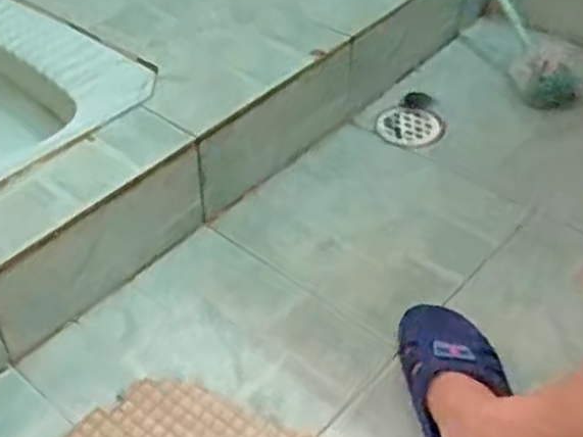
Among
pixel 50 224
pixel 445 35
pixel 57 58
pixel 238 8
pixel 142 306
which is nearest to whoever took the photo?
pixel 50 224

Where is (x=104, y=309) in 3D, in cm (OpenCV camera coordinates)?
(-21.7, 10.6, 89.7)

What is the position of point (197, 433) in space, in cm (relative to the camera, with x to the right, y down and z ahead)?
(-9.3, 21.2, 77.8)

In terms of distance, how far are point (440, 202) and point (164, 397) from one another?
0.445 m

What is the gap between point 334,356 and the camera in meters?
0.871

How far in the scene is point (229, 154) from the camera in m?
1.010

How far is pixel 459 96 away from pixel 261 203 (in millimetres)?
412

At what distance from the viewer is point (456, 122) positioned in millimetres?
1252

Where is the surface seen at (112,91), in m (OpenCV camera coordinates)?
(-0.227, -0.161, 0.971)

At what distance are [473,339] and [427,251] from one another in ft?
0.575

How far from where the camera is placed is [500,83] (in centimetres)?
122.4

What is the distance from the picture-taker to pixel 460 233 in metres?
1.004

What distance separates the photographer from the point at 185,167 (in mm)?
905

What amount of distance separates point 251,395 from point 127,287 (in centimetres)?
20.8

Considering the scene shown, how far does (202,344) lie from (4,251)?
0.241 m

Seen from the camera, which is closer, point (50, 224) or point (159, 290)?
point (50, 224)

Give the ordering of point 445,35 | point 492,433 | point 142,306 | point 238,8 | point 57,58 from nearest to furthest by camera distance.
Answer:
point 492,433
point 142,306
point 57,58
point 238,8
point 445,35

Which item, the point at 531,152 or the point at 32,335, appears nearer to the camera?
the point at 32,335

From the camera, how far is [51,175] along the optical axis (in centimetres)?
85.0

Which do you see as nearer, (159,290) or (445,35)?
(159,290)

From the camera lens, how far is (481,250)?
978 mm

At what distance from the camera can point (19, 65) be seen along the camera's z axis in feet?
3.416

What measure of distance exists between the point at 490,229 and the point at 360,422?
321mm
